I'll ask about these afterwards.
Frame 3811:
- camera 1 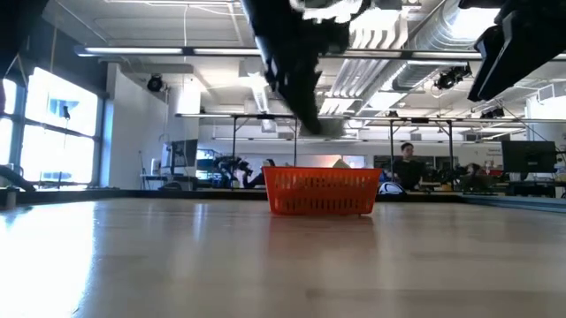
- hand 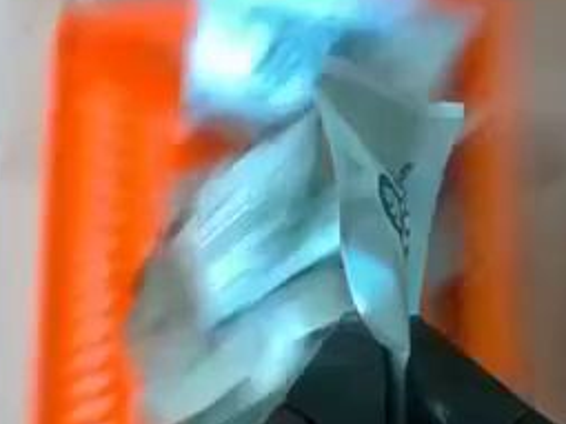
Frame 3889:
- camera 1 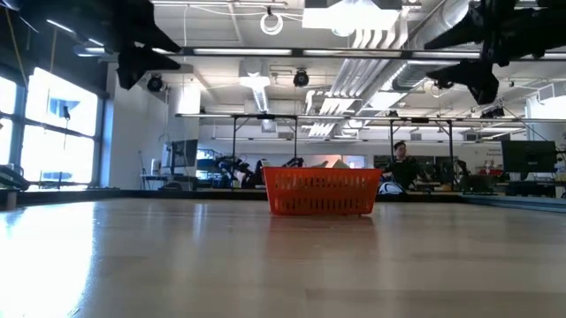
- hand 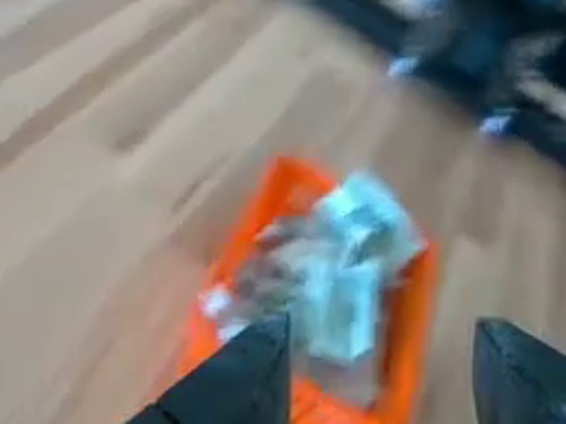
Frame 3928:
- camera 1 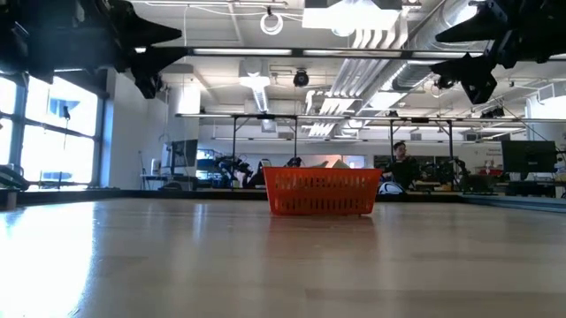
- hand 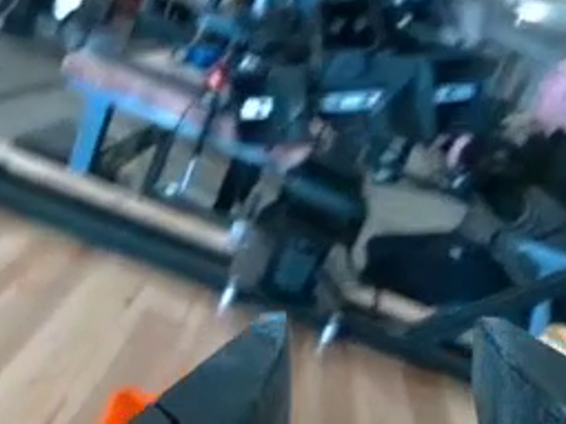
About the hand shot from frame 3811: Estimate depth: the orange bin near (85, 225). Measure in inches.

I'd estimate 7.8 in.

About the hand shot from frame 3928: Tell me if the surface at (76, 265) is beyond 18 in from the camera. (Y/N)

Y

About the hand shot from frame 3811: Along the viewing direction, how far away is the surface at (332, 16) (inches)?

Close to 6.8 in.

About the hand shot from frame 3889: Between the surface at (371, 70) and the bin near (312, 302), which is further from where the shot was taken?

My answer is the surface at (371, 70).

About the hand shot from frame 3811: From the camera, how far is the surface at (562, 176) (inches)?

It's about 8.3 in away.

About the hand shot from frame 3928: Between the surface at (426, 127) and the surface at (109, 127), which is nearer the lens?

The surface at (426, 127) is the nearer one.

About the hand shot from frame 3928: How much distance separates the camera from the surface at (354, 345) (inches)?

Looks like 28.7 in.

